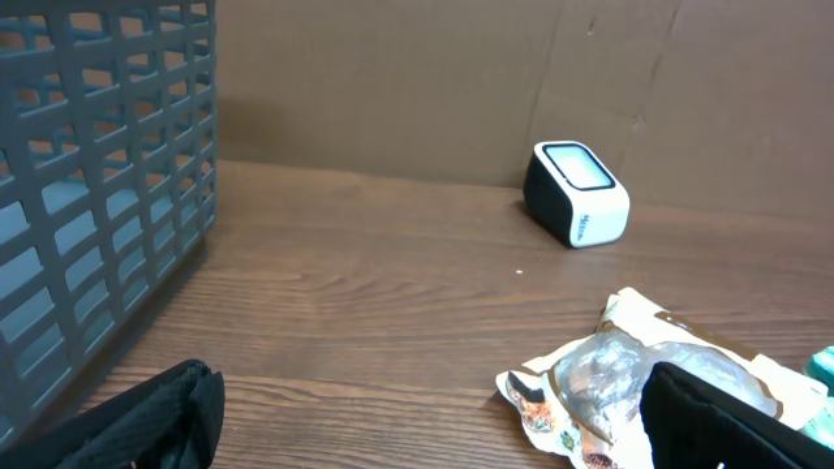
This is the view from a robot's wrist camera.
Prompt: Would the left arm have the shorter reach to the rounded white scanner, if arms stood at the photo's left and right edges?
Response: No

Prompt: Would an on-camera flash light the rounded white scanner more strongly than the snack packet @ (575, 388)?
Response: No

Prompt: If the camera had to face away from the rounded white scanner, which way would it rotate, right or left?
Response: Left

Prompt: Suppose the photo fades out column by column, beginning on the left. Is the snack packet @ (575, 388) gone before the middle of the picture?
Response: No

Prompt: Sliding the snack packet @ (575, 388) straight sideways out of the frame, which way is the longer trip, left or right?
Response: Left

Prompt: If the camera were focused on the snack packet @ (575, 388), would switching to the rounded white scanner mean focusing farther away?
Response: Yes

